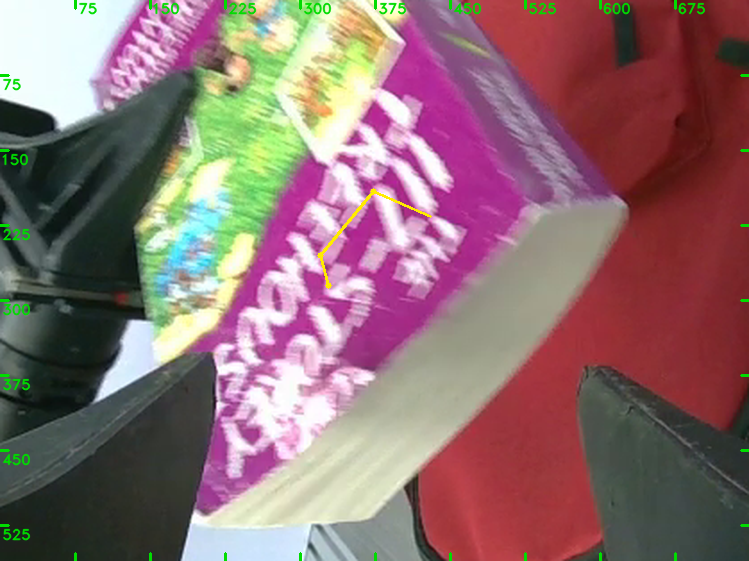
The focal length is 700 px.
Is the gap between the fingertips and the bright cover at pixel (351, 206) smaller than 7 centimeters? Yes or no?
yes
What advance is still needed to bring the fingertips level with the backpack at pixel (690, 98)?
16.8 centimeters
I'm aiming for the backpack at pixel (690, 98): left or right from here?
right
